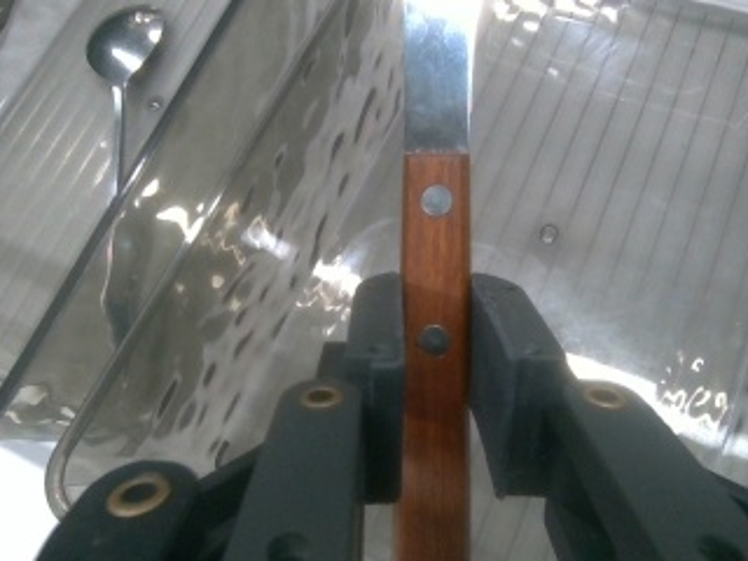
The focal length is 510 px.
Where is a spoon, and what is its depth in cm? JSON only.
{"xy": [127, 36], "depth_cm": 24.1}
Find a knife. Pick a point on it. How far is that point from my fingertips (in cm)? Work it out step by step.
Where the fingertips would meet: at (429, 310), depth ≈ 11.2 cm
Knife: at (421, 258), depth ≈ 8.2 cm
Forward = object depth - fingertip depth = 8.2 - 11.2 = -3.0 cm
Right of the fingertips ≈ -0.4 cm
Down from the fingertips ≈ -1.0 cm
Straight-line distance = √(forward² + right² + down²) = √((-3.0)² + (-0.4)² + (-1.0)²) = 3.2 cm
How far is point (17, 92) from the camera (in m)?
0.24
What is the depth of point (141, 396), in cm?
12.0
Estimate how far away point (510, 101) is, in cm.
20.8
